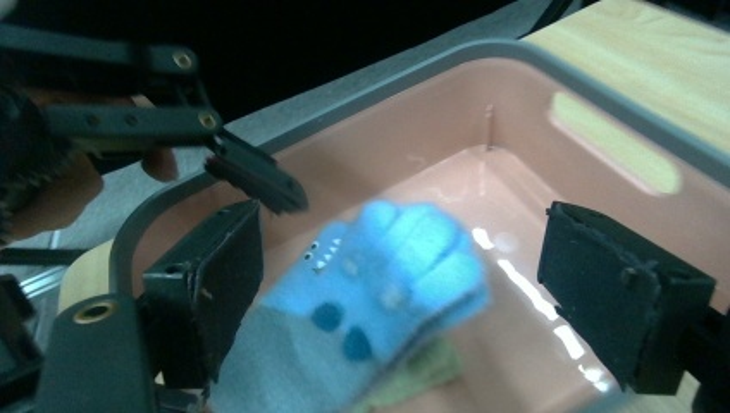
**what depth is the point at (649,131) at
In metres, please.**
0.175 metres, roughly.

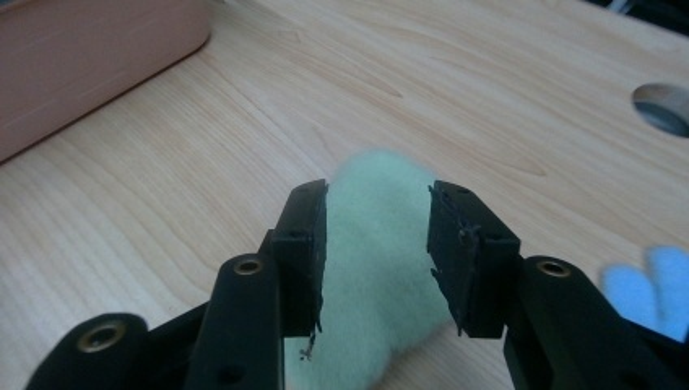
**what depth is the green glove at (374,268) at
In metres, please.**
0.144 metres, roughly.

